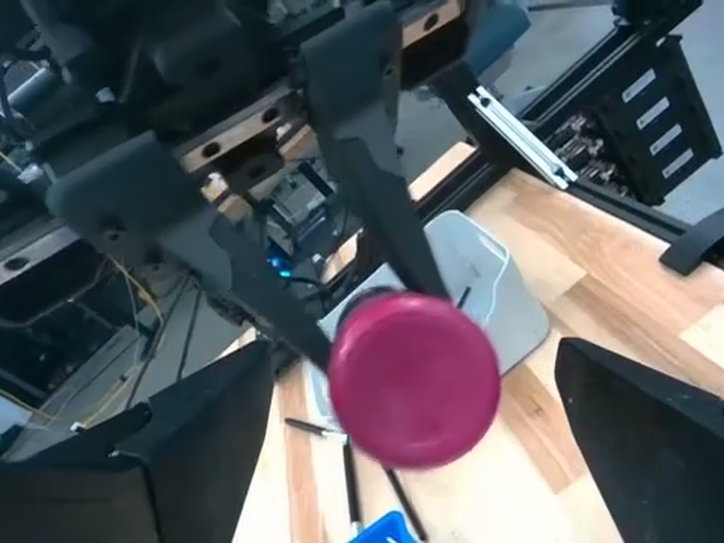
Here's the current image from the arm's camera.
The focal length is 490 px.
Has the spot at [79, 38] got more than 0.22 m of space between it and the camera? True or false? False.
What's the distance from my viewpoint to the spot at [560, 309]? 39.6 cm.
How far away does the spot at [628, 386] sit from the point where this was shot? 8.0 cm.
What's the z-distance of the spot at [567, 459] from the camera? 30.6 cm.
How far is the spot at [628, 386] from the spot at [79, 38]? 14.4 cm.
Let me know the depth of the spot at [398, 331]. 9.2 cm.
